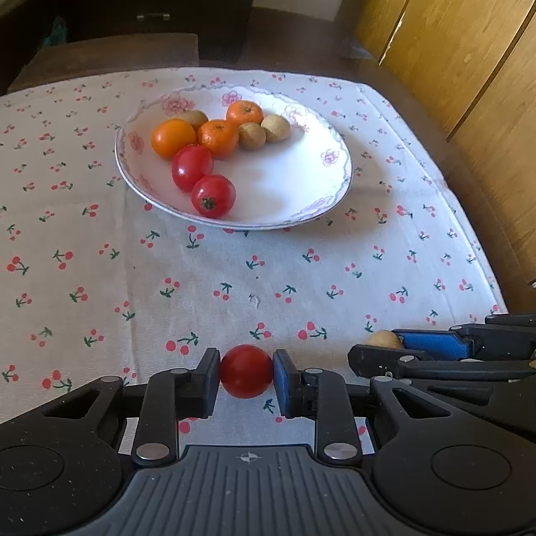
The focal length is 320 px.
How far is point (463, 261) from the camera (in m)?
0.26
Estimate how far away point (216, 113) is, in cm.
27.6
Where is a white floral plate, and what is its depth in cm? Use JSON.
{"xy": [292, 196], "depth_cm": 24.3}
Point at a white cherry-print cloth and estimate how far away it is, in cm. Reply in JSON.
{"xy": [36, 251], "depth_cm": 19.1}
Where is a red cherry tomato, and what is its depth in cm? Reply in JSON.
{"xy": [246, 371], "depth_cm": 14.5}
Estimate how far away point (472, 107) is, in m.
0.55
